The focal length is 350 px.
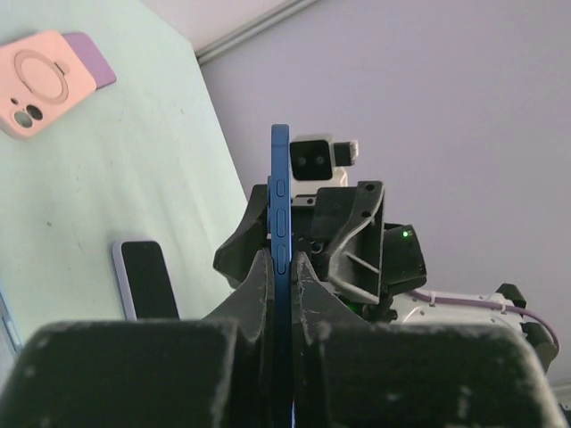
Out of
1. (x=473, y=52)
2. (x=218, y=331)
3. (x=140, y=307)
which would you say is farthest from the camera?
(x=473, y=52)

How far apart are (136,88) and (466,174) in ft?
2.254

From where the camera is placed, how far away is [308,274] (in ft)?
0.367

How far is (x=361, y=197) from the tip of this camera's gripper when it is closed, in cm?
15.2

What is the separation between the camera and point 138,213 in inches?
17.87

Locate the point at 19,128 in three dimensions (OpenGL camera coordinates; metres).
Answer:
(-0.254, 0.083, -0.325)

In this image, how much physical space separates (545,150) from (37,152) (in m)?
0.889

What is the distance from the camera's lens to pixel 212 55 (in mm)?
904

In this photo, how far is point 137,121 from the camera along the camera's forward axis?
0.525 meters

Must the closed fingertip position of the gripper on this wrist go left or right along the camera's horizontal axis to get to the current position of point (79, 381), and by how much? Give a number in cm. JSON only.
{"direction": "left", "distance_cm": 1.7}

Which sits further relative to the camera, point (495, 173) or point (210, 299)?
point (495, 173)

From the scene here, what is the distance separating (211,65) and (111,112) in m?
0.515

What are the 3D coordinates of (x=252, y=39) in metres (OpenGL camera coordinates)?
(-0.093, 0.452, -0.885)

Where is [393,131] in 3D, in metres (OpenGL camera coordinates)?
(0.243, 0.199, -0.810)

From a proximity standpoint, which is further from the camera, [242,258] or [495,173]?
[495,173]

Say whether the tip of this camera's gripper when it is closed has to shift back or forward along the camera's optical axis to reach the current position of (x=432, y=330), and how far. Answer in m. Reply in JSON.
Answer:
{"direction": "back", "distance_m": 0.116}

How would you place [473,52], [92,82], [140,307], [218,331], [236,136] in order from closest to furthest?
1. [218,331]
2. [140,307]
3. [92,82]
4. [473,52]
5. [236,136]

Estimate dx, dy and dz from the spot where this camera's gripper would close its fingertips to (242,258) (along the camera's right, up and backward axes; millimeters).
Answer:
(-32, -12, -103)

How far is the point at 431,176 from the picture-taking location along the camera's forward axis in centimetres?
79.4

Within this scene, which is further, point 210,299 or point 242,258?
point 210,299

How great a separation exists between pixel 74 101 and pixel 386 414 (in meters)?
0.470

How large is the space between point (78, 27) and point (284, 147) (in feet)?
1.615

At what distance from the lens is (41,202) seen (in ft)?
1.077

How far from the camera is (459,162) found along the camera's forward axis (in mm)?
777

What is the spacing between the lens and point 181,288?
48.0cm

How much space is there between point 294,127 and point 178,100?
297 mm

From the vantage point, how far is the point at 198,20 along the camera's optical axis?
80.0 centimetres
